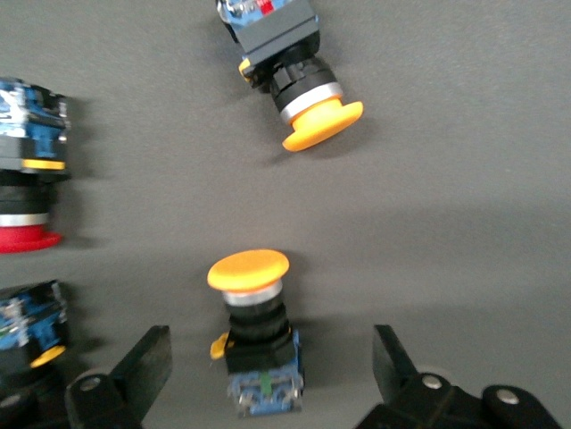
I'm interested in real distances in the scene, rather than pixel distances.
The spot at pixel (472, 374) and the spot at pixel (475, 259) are 6.7 cm apart.
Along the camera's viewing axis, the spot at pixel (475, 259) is 18.1 cm out.
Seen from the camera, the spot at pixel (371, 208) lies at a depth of 17.8 cm.
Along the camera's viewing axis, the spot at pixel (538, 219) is 17.7 cm out.
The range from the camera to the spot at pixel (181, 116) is 17.3 cm.
